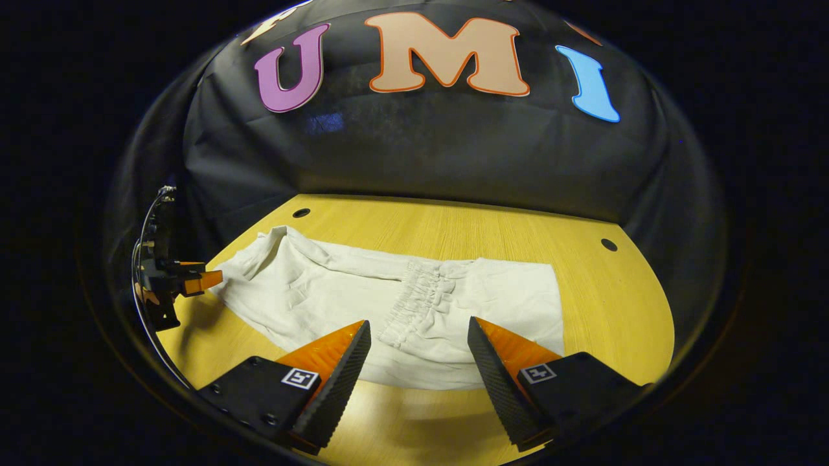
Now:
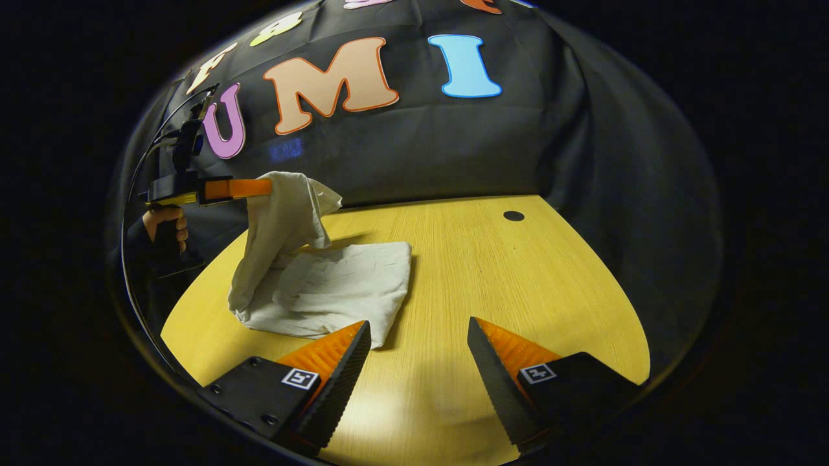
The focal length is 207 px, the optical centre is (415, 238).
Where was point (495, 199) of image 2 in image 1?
[589, 222]
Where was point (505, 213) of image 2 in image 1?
[602, 241]
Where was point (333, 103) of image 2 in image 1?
[457, 73]
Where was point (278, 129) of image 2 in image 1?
[374, 85]
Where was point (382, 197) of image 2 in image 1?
[482, 195]
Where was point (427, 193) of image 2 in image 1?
[532, 202]
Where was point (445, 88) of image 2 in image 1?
[575, 99]
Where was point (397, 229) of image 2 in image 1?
[511, 240]
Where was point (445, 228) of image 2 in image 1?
[560, 248]
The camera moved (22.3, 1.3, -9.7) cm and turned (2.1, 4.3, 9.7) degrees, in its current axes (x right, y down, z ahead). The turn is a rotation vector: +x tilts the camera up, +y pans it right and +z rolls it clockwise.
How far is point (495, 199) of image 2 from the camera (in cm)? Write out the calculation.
In image 1: (589, 222)
Lens distortion: too large to triangulate
Depth by eye ≈ 60.4 cm
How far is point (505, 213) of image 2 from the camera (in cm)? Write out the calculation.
In image 1: (602, 241)
Lens distortion: too large to triangulate
Depth by eye ≈ 52.4 cm
